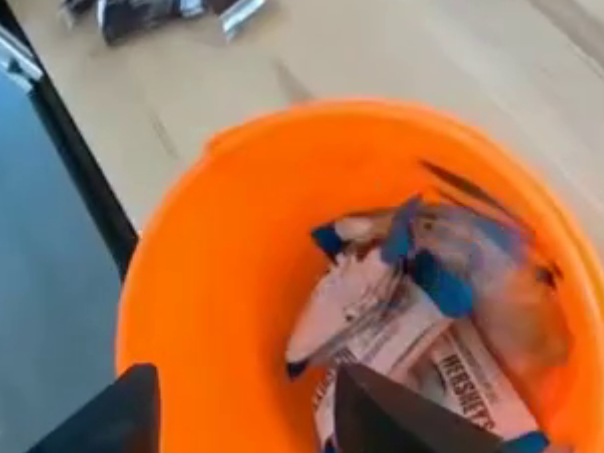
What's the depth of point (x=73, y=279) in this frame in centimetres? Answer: ~142.4 cm
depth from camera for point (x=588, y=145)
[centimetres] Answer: ~27.1 cm
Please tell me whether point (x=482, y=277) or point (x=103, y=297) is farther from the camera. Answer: Point (x=103, y=297)
